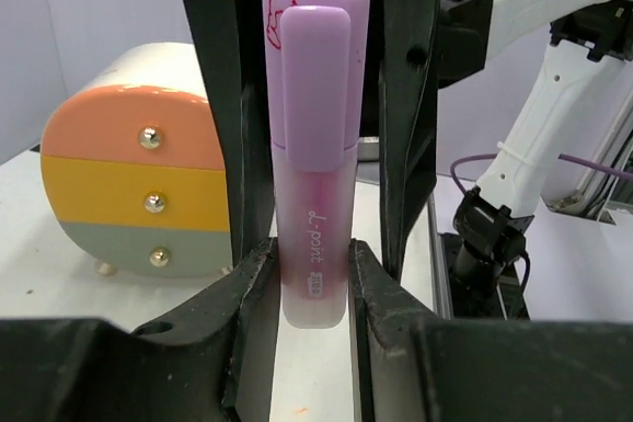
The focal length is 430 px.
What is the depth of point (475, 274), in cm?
57.2
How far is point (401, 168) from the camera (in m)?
0.145
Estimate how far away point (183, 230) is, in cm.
47.7
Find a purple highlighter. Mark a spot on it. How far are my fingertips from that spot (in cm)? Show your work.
Where the fingertips would meet: pixel (315, 249), depth ~ 14.9 cm
Purple highlighter: pixel (315, 10), depth ~ 8.8 cm
Forward = object depth - fingertip depth = 8.8 - 14.9 = -6.1 cm
Right of the fingertips ~ 0.2 cm
Down from the fingertips ~ -5.6 cm
Straight-line distance = sqrt(forward**2 + right**2 + down**2) = sqrt((-6.1)**2 + 0.2**2 + (-5.6)**2) = 8.3 cm
